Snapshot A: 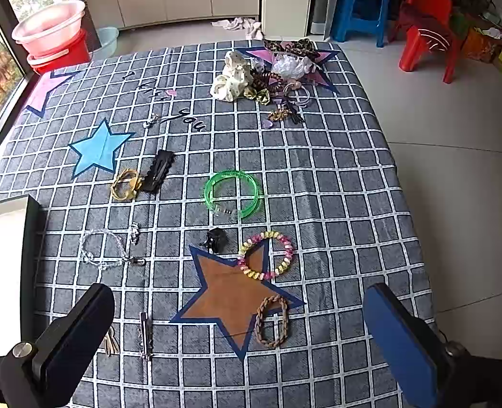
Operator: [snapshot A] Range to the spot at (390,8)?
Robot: Approximately 1.412 m
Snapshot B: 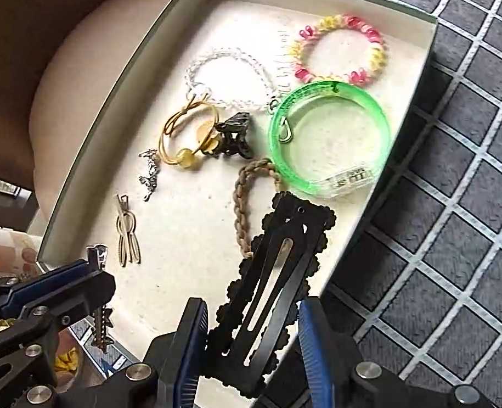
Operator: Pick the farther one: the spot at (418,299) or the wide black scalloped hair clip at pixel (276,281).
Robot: The spot at (418,299)
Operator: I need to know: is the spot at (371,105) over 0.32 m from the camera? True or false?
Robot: False
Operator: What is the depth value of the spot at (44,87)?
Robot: Approximately 0.564 m
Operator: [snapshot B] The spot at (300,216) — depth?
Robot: Approximately 0.134 m
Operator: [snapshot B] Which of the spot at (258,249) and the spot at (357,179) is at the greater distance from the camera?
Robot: The spot at (357,179)
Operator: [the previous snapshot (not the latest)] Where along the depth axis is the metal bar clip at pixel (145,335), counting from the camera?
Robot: Approximately 0.324 m
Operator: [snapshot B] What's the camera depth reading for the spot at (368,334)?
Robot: Approximately 0.184 m
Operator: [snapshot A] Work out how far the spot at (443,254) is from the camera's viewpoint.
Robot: Approximately 0.969 m
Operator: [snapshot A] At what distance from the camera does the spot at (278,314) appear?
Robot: Approximately 0.348 m
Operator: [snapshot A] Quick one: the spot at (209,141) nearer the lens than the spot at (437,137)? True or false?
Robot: True
